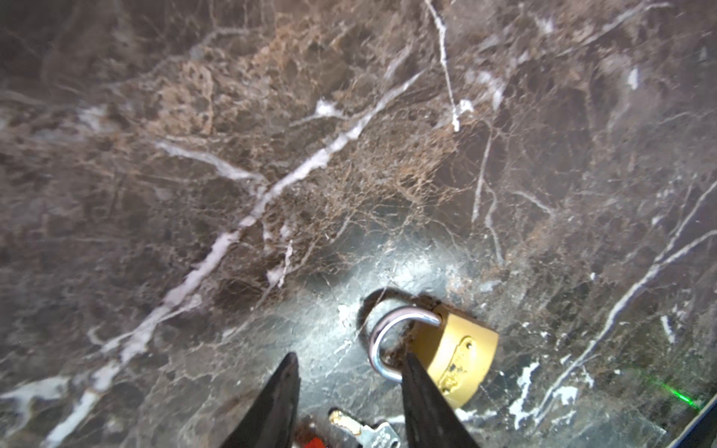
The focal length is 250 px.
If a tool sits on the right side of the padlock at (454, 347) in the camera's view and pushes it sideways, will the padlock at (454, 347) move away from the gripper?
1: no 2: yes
1: no
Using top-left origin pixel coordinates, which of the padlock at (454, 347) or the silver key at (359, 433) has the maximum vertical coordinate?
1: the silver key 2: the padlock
1: the silver key
